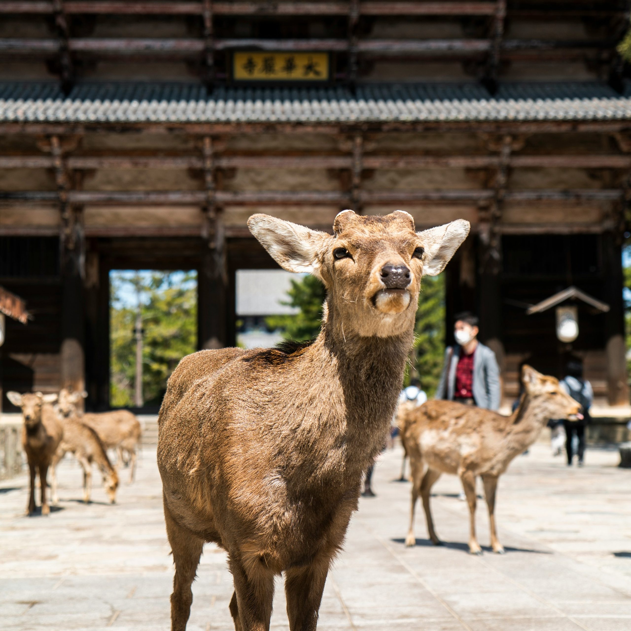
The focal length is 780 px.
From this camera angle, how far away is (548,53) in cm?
1814

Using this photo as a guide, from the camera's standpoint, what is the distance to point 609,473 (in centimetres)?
1284

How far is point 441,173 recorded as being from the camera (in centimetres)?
1783

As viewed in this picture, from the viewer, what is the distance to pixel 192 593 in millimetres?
4094

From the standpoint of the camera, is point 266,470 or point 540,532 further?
point 540,532

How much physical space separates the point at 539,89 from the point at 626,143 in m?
2.28

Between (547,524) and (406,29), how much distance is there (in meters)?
13.2

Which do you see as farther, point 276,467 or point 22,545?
point 22,545

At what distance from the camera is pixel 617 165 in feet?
56.3

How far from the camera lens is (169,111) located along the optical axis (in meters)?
16.2

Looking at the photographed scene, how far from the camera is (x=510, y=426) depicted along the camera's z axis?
696cm

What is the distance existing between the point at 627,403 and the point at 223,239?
9.80m

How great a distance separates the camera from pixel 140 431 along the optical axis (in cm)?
1363

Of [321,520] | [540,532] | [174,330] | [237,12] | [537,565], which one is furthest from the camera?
[174,330]

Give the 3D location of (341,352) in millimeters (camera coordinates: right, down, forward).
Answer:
(98, 138, 2945)

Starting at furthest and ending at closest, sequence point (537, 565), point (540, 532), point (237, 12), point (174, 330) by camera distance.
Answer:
point (174, 330) → point (237, 12) → point (540, 532) → point (537, 565)

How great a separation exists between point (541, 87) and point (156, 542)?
1449cm

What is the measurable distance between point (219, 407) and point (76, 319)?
47.6ft

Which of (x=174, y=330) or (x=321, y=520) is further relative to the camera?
(x=174, y=330)

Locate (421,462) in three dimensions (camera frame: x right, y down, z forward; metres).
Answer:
(1.00, 1.39, 7.38)

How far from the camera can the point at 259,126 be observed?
621 inches

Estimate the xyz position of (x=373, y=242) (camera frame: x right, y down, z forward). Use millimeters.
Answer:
(213, -267, 2857)

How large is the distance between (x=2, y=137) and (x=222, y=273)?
5.66m
